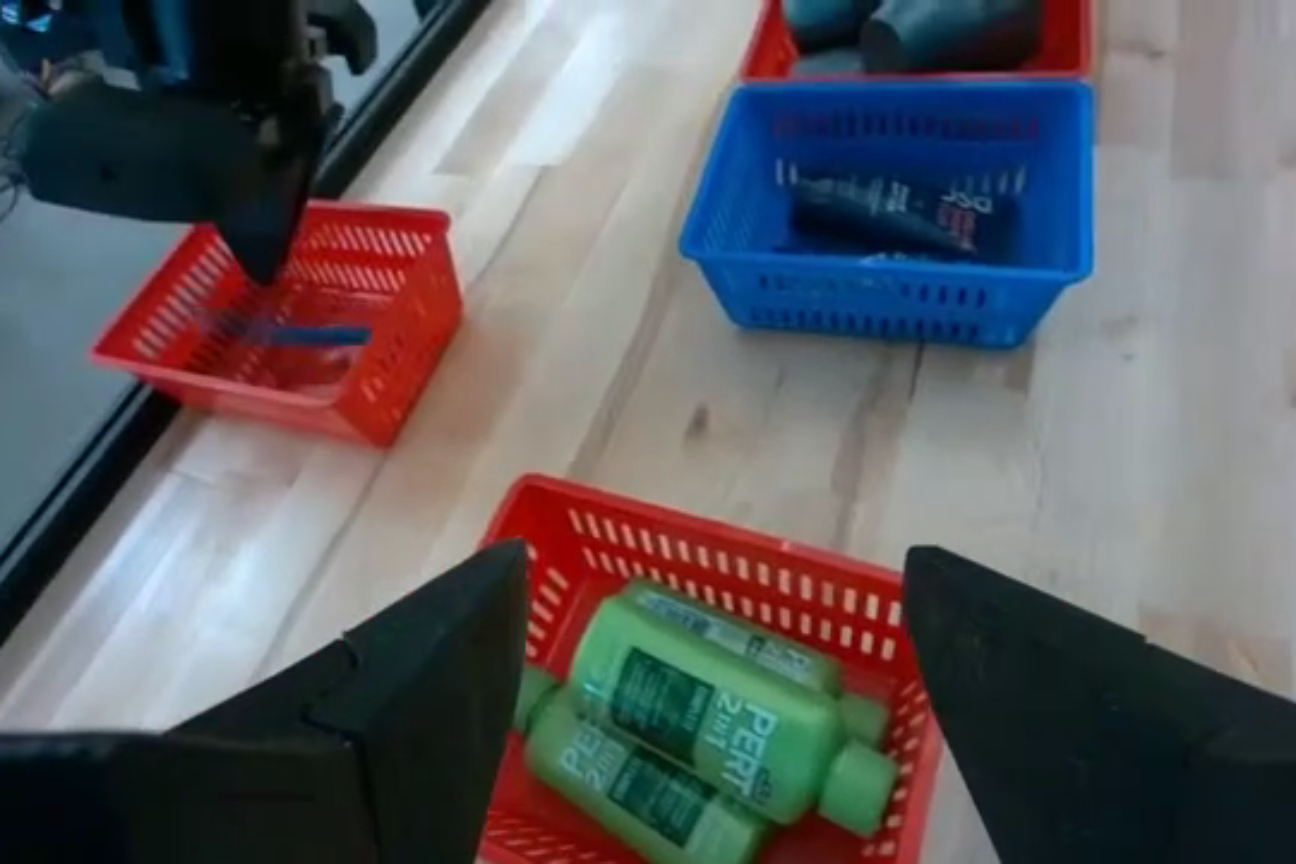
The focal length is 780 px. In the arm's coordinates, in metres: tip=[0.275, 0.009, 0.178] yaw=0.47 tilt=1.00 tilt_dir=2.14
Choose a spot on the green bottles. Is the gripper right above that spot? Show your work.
Green bottles: pixel (699, 716)
Spot straight below the gripper: (756, 787)
Offset right in the picture ≈ -0.014 m
Offset up in the picture ≈ 0.018 m
Picture right, in the arm's axes = (cos(yaw), sin(yaw)) = (cos(0.47), sin(0.47)) = (0.892, 0.453)
Picture up, in the arm's axes = (-sin(yaw), cos(yaw)) = (-0.453, 0.892)
Move = offset right × picture right + offset up × picture up = -0.014 × (0.892, 0.453) + 0.018 × (-0.453, 0.892) = (-0.021, 0.010) m
Goal = tip + move = (0.275, 0.009) + (-0.021, 0.010) = (0.254, 0.019) m
Length of the move = √((-0.021)² + 0.010²) = 0.023 m
Lined up (within 0.02 m)? 0.023 ≥ 0.02, so no
